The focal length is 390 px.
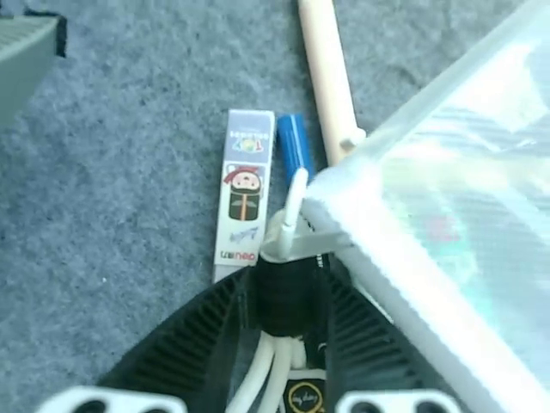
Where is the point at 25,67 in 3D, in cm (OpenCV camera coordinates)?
(-6.7, -3.6, 10.0)

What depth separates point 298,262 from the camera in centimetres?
11.4

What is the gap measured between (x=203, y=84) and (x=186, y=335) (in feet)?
0.30

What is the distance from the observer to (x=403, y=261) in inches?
3.69

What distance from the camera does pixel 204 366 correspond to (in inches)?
3.43

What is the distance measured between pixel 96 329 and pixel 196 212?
0.06 meters

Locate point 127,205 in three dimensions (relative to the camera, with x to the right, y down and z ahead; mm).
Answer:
(-58, -1, 144)

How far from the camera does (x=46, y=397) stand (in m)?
0.14

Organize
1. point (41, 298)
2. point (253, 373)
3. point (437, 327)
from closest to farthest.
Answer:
1. point (437, 327)
2. point (253, 373)
3. point (41, 298)

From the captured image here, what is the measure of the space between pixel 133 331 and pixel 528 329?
0.466 feet

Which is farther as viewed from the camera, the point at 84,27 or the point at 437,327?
the point at 84,27

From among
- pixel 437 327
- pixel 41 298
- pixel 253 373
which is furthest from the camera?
pixel 41 298

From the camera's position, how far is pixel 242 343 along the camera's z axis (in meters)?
0.14

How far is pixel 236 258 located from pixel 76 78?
92 mm

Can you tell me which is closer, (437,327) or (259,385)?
(437,327)

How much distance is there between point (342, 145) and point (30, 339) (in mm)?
135

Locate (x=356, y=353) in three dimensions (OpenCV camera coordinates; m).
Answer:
(0.016, 0.034, 0.090)

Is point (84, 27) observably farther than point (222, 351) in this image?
Yes

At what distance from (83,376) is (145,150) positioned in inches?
3.41

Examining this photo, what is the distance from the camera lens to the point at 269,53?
0.14m

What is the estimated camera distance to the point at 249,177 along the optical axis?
0.13 m

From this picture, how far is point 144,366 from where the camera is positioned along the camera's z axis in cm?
8.5

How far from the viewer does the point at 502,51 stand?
5.50 inches
